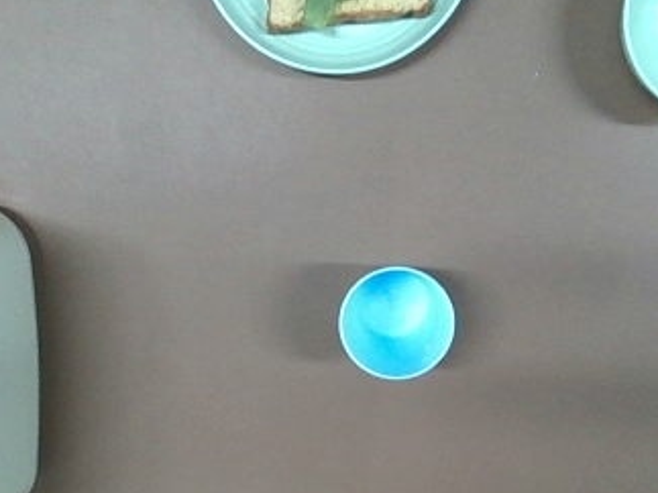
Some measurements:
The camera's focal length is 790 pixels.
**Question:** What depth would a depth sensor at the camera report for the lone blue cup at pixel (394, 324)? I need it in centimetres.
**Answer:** 59.4 cm

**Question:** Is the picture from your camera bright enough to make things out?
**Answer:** yes, it's bright enough

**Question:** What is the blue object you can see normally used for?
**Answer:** holding drinks

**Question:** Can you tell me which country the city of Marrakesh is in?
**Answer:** Morocco

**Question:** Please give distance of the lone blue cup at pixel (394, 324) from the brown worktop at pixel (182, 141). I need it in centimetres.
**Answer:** 21.1 cm

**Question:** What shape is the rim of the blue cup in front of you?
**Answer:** The rim of the blue cup is round.

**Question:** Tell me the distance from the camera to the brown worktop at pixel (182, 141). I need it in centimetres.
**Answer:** 60.3 cm

